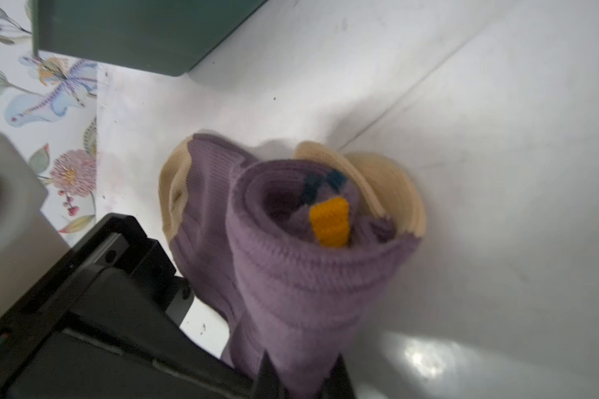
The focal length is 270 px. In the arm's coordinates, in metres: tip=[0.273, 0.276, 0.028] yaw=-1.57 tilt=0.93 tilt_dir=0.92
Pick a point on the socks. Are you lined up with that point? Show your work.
Socks: at (299, 279)
Where the gripper would land if it went straight down: (329, 327)
Error right in the picture ≈ 0.028 m, after correcting for the viewing angle (in raw pixels, the point is left of the landing spot)
Error up in the picture ≈ 0.031 m
Picture right, in the arm's axes = (cos(yaw), sin(yaw)) = (cos(-1.57), sin(-1.57)) = (0.001, -1.000)
Picture up, in the arm's axes = (-sin(yaw), cos(yaw)) = (1.000, 0.001)
Move = error right · picture right + error up · picture up = 0.028 · (0.001, -1.000) + 0.031 · (1.000, 0.001) = (0.031, -0.028) m
Goal = tip + move = (0.273, 0.276) + (0.031, -0.028) = (0.304, 0.248) m
Length of the move = √(0.031² + (-0.028)²) = 0.042 m
Lined up (within 0.02 m)? 0.042 ≥ 0.02, so no
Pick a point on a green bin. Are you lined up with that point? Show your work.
Green bin: at (150, 12)
Where the gripper would land if it went straight down: (329, 327)
Error right in the picture ≈ -0.067 m
Error up in the picture ≈ 0.129 m
Picture right, in the arm's axes = (cos(yaw), sin(yaw)) = (cos(-1.57), sin(-1.57)) = (0.001, -1.000)
Picture up, in the arm's axes = (-sin(yaw), cos(yaw)) = (1.000, 0.001)
Move = error right · picture right + error up · picture up = -0.067 · (0.001, -1.000) + 0.129 · (1.000, 0.001) = (0.129, 0.067) m
Goal = tip + move = (0.273, 0.276) + (0.129, 0.067) = (0.402, 0.343) m
Length of the move = √(0.129² + 0.067²) = 0.145 m
Lined up (within 0.02 m)? 0.145 ≥ 0.02, so no
